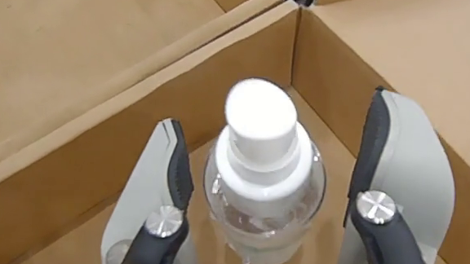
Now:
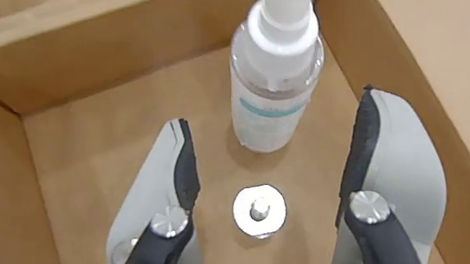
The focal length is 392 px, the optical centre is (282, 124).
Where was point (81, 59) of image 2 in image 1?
[30, 208]
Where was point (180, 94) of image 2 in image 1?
hidden
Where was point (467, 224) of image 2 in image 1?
out of view
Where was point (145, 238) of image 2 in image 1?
on the gripper
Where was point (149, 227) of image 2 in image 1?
on the gripper
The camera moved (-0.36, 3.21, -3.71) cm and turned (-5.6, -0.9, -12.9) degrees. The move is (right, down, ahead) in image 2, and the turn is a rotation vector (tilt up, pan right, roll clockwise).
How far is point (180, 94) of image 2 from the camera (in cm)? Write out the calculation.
Same point in image 1: hidden, so can't triangulate
Depth by eye ~ 25.5 cm
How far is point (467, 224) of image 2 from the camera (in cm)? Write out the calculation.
Same point in image 1: out of view, so can't triangulate
Depth by eye ~ 20.5 cm
